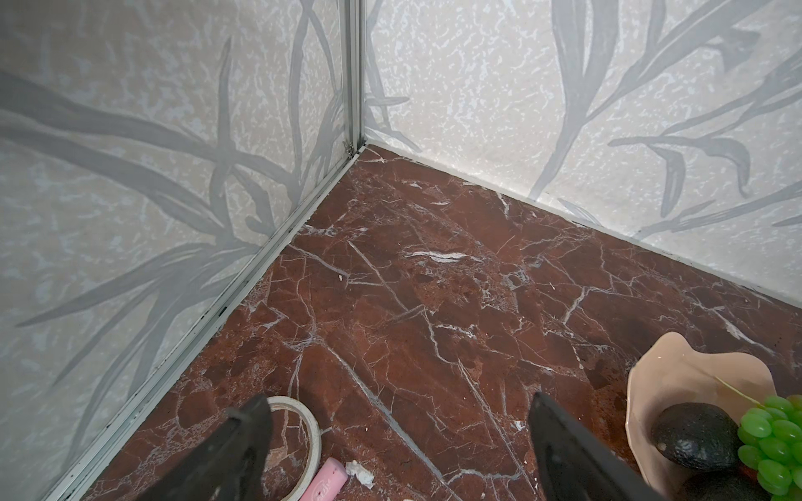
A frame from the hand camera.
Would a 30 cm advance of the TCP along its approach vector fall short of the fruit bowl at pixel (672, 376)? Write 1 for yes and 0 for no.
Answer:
0
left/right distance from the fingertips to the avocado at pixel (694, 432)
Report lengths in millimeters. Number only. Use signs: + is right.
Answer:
306
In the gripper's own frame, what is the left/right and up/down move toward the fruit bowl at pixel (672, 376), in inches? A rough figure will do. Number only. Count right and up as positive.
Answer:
(13, -8)
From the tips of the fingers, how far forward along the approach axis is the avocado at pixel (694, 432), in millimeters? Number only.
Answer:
114
